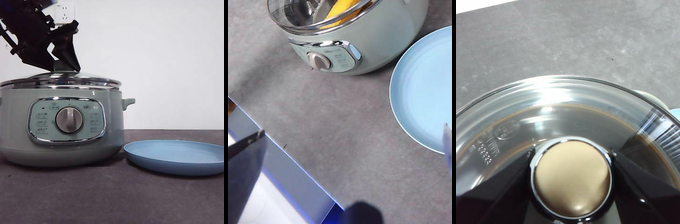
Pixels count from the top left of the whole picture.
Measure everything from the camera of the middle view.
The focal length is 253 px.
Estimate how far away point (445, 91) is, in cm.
37.0
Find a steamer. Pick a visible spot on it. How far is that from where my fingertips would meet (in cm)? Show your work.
Where the fingertips would meet: at (357, 136), depth ≈ 13.4 cm
Steamer: at (380, 26), depth ≈ 34.9 cm
Ahead = object depth − fingertip depth = 34.9 − 13.4 = 21.5 cm
Right of the fingertips ≈ 3.2 cm
Down from the fingertips ≈ -11.1 cm
Total distance = √(ahead² + right² + down²) = √(21.5² + 3.2² + (-11.1)²) = 24.4 cm
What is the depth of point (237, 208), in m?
0.103
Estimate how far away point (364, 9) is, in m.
0.330
